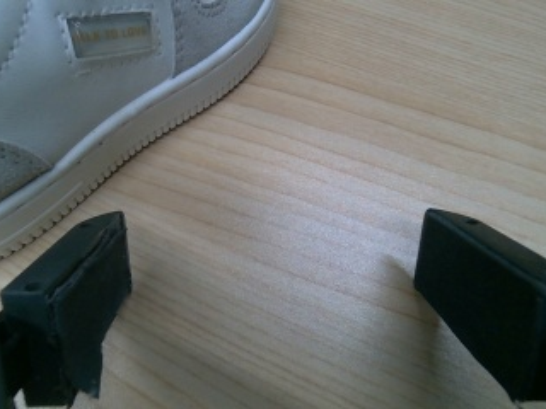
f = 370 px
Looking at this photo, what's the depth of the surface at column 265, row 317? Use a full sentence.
From the lens, the surface at column 265, row 317 is about 98 millimetres away.
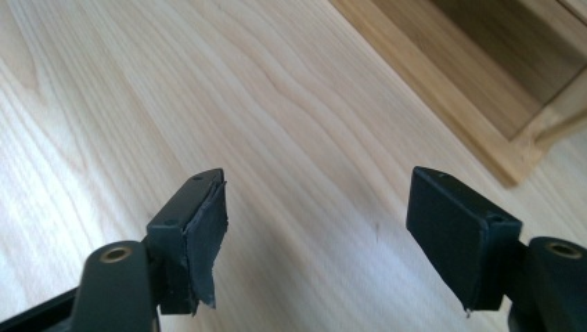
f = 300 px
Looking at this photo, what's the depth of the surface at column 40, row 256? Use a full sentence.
From the lens, the surface at column 40, row 256 is about 123 millimetres away.
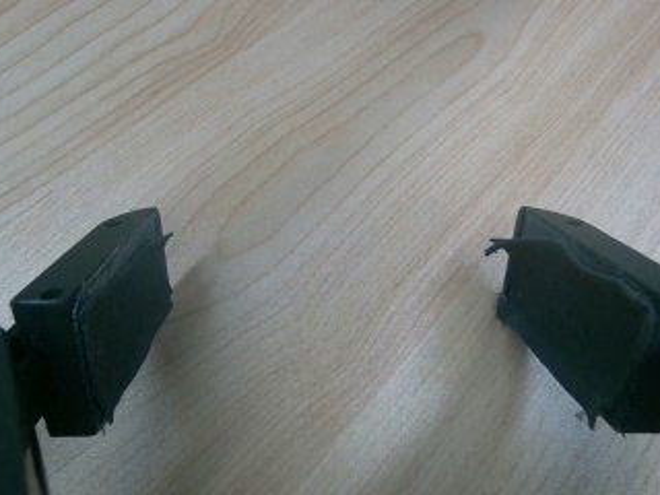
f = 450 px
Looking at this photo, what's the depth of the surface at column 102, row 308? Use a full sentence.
From the lens, the surface at column 102, row 308 is about 65 millimetres away.
